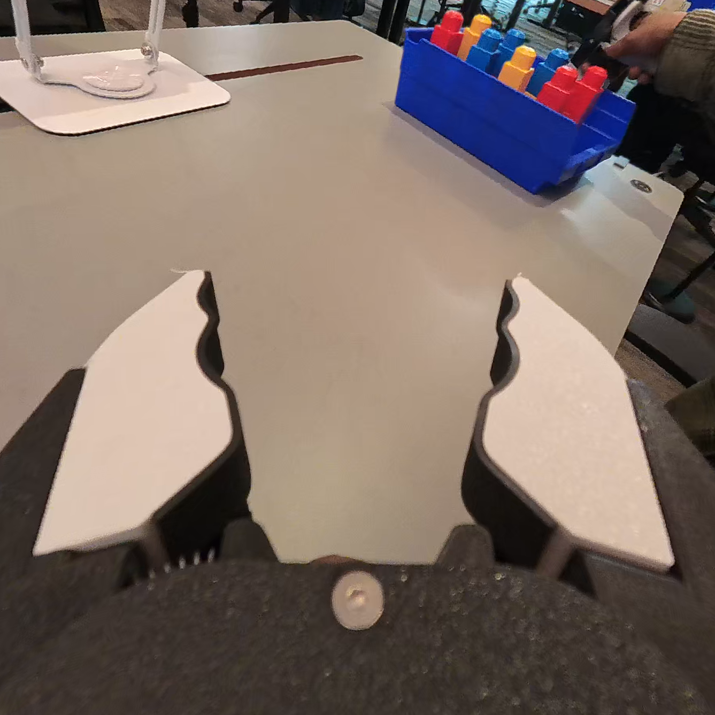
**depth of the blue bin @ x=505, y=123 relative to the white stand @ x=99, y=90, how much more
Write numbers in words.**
eight centimetres

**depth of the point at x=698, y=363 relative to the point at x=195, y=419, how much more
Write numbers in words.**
forty-one centimetres

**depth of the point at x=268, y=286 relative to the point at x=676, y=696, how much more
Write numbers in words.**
twenty-nine centimetres

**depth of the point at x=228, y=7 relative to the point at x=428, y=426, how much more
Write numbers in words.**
two hundred fifty-five centimetres

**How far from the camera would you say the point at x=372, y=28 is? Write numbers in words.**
three hundred thirty-one centimetres

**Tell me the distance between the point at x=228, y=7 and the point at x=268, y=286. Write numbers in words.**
three hundred sixty-six centimetres

